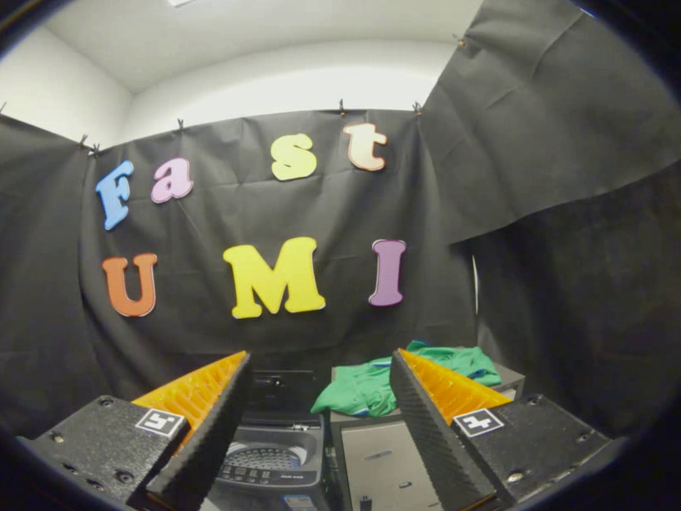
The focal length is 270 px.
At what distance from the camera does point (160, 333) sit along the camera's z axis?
92.9 centimetres

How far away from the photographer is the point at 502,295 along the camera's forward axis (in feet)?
2.779

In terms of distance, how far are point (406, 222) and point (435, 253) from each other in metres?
0.193

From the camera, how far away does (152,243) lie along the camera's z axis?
956 millimetres

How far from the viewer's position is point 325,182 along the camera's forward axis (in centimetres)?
107.0

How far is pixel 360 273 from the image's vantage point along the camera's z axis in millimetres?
1056

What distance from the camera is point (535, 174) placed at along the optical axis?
1.791ft

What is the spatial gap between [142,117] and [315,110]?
4.520 ft

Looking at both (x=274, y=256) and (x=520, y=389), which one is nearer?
(x=520, y=389)

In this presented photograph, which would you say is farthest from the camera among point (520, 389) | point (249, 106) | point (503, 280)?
point (249, 106)

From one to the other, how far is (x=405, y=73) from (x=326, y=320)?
172.1cm

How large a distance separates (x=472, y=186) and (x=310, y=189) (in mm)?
631

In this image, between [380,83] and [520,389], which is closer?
[520,389]

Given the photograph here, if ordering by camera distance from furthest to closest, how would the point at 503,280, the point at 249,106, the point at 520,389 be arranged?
the point at 249,106 → the point at 503,280 → the point at 520,389

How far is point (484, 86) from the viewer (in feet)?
2.049

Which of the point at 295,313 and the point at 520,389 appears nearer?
the point at 520,389

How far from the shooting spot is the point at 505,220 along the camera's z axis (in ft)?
2.323

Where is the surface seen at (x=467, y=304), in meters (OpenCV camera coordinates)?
(0.525, 0.231, 1.004)

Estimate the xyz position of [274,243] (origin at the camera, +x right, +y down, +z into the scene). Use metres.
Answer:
(-0.253, -0.053, 1.008)

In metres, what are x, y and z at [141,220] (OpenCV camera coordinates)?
(-0.888, -0.174, 0.952)

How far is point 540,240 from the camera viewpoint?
64.4 cm

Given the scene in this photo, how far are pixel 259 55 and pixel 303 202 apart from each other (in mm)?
1491

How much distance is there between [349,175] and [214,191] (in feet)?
1.855
